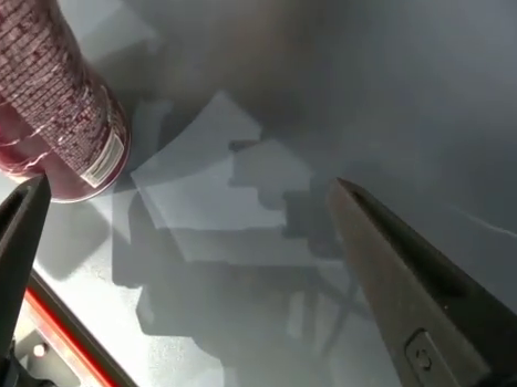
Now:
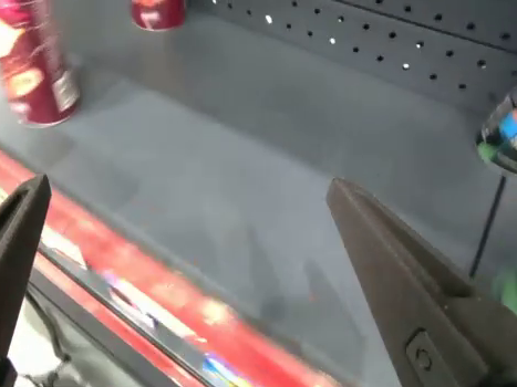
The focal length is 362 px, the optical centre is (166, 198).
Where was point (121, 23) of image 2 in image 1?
out of view
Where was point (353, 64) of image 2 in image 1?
out of view
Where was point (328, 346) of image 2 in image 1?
out of view
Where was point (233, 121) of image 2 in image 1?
hidden
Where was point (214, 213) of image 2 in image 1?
out of view
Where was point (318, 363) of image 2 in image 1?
out of view
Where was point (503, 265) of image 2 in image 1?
out of view
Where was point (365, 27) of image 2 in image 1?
out of view
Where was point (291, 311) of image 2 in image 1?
out of view
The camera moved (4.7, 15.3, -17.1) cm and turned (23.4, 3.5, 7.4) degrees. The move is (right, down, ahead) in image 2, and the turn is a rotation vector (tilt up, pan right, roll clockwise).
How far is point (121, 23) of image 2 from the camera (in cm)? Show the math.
Same point in image 1: out of view, so can't triangulate
Depth: about 46.6 cm
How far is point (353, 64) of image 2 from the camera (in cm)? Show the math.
Same point in image 1: out of view, so can't triangulate
Depth: about 39.5 cm
